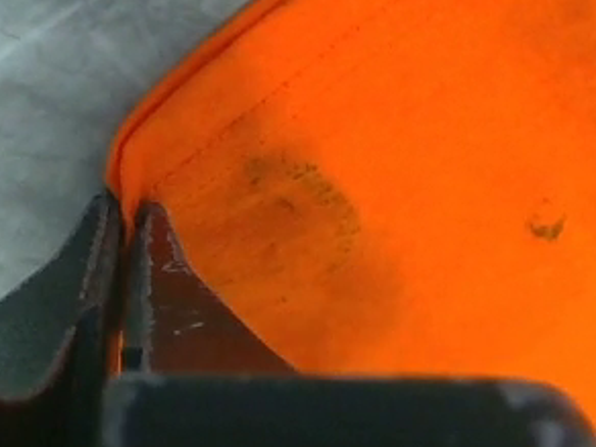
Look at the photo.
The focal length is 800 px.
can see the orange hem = Yep.
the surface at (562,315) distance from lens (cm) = 18.4
